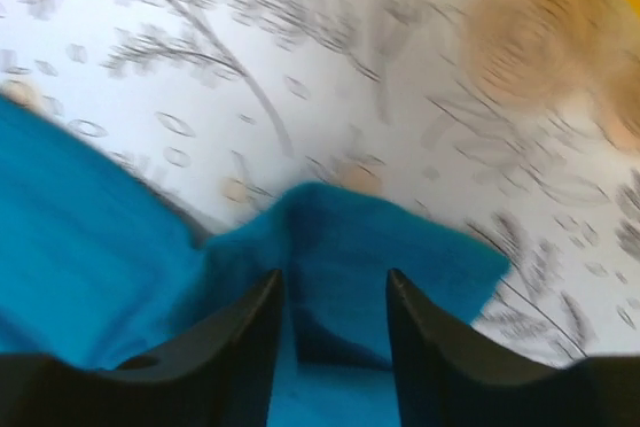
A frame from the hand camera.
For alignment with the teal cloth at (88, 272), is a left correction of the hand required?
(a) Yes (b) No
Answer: a
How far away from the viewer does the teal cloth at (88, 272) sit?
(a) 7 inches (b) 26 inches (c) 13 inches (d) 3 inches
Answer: a
